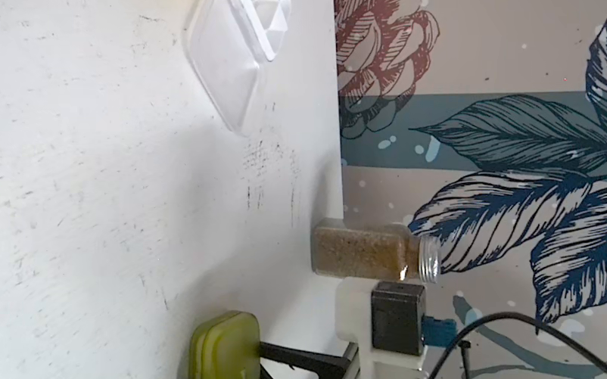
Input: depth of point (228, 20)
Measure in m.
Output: Around 0.369 metres.
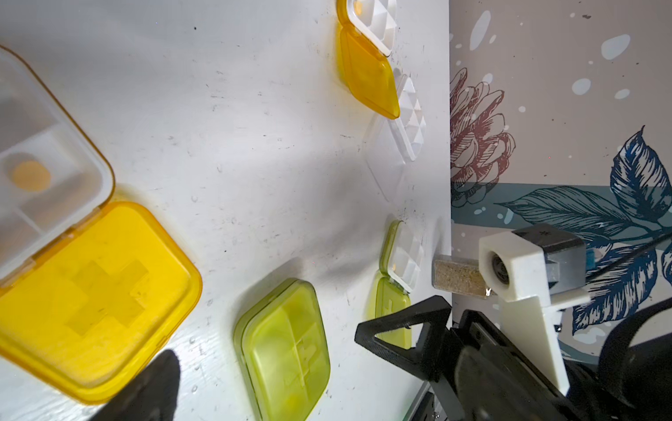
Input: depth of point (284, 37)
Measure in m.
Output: Around 0.223 metres.
